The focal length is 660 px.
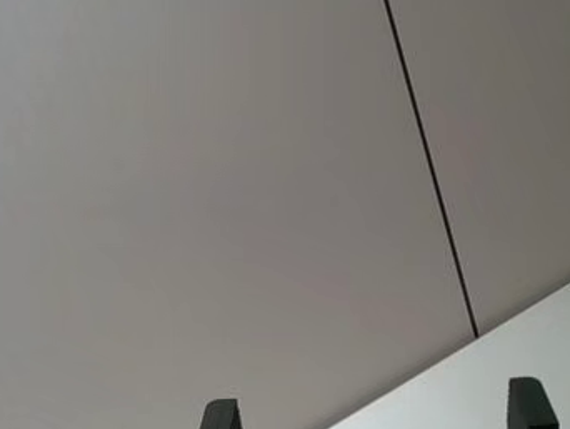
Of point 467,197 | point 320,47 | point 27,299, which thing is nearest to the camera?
point 27,299

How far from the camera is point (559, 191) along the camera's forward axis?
1.992 feet

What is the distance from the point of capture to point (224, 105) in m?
0.479

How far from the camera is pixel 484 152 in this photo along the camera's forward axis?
1.864ft

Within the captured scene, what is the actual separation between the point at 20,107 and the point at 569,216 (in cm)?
48.7

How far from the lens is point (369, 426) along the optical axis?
1.739 ft

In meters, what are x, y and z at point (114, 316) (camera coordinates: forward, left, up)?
(0.477, 0.118, -0.071)

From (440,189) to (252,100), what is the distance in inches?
7.30

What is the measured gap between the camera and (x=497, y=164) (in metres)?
0.576

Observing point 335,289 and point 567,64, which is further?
point 567,64

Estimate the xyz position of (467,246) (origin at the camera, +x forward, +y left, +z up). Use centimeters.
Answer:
(58.1, -16.5, -2.9)

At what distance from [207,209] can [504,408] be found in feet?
0.894

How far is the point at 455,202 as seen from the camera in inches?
22.36

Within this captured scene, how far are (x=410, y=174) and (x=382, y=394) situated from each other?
0.636ft

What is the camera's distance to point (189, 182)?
479 millimetres

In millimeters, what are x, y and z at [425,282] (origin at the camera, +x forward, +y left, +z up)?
(570, -124, -60)

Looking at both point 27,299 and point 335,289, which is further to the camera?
point 335,289

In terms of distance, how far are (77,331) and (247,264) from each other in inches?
4.99

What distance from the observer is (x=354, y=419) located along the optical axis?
0.545 meters

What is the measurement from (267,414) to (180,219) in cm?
17.6

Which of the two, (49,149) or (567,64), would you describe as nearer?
(49,149)

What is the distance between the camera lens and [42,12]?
42.6cm

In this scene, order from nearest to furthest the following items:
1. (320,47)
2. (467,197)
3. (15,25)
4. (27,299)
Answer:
(15,25) → (27,299) → (320,47) → (467,197)
